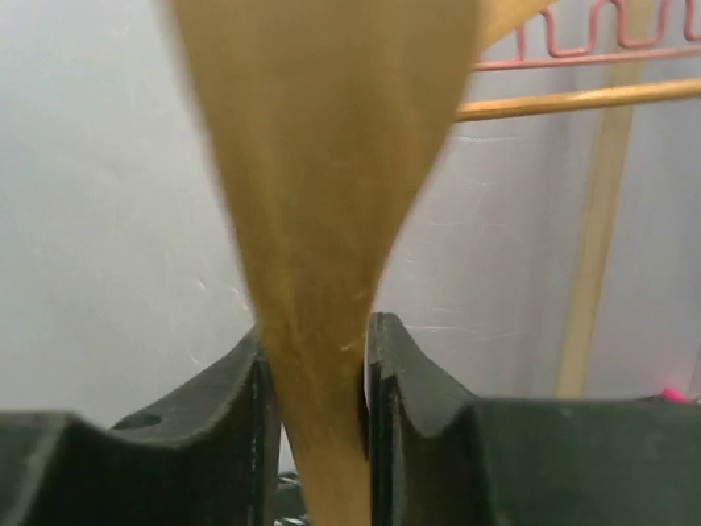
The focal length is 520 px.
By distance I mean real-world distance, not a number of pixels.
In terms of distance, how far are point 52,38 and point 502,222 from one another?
15.69 inches

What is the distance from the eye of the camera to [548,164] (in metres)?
0.472

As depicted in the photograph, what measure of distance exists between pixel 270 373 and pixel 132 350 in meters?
0.433

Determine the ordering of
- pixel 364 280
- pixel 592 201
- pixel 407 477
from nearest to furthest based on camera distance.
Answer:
1. pixel 407 477
2. pixel 364 280
3. pixel 592 201

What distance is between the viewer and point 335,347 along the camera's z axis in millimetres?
110

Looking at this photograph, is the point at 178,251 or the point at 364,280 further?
the point at 178,251

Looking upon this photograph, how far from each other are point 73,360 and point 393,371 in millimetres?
476

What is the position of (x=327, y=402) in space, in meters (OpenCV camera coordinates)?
(-0.005, 0.031, 0.116)

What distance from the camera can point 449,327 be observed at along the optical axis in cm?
53.1

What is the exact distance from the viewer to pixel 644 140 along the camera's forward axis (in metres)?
0.482

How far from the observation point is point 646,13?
33.0cm

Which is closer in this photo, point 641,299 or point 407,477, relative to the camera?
point 407,477

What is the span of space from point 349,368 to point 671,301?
0.580 m

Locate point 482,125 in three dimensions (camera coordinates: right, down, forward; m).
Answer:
(0.115, -0.119, 0.448)

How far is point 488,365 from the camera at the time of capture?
22.03 inches

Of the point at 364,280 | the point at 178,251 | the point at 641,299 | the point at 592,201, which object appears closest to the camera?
the point at 364,280

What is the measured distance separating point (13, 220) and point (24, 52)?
0.134m

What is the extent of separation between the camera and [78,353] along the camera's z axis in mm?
481

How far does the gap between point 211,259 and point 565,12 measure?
0.366m

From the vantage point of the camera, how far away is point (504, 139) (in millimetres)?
456

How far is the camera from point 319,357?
0.110 metres

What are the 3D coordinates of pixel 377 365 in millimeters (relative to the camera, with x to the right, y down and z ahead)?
(5, 20, 102)
